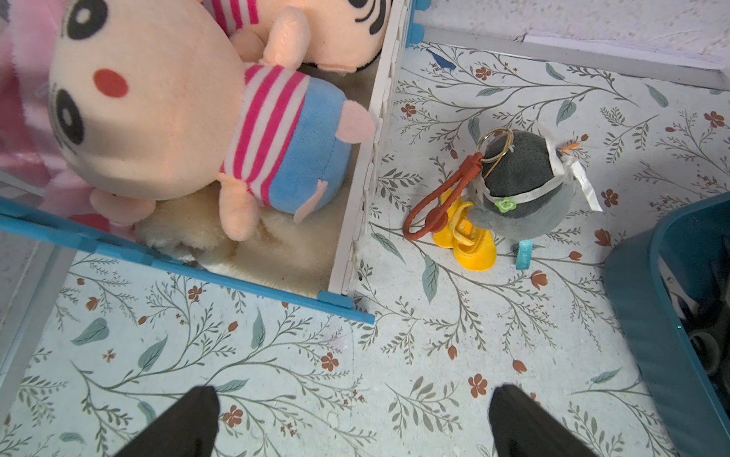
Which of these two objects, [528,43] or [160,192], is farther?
[528,43]

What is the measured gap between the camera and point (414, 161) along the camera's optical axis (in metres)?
0.304

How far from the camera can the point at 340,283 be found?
177mm

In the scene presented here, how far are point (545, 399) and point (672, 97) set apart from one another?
0.315 meters

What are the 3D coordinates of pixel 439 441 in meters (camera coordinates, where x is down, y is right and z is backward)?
(0.159, 0.059, -0.240)

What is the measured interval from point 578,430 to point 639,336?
0.084 metres

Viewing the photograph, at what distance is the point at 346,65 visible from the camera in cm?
23.1

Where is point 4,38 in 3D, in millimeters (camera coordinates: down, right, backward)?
(-116, -234, -193)

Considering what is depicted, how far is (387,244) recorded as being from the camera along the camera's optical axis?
0.282 metres

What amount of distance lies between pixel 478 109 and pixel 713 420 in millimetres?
279

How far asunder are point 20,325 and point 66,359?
6.0cm

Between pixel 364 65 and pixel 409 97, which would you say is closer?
pixel 364 65

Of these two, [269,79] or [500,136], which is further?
[500,136]

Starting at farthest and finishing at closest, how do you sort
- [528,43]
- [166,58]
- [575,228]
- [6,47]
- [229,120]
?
1. [528,43]
2. [575,228]
3. [6,47]
4. [229,120]
5. [166,58]

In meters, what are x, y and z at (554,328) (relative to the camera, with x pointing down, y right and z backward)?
(0.080, 0.162, -0.260)

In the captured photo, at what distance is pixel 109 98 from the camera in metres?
0.137

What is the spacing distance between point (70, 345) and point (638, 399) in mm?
483

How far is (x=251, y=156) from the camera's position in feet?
0.576

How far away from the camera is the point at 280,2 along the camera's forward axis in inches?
7.90

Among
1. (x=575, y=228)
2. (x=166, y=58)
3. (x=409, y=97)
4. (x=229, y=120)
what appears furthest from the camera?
(x=409, y=97)

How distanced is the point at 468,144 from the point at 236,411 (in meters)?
0.310

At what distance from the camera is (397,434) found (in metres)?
0.241

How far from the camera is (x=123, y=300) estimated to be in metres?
0.272
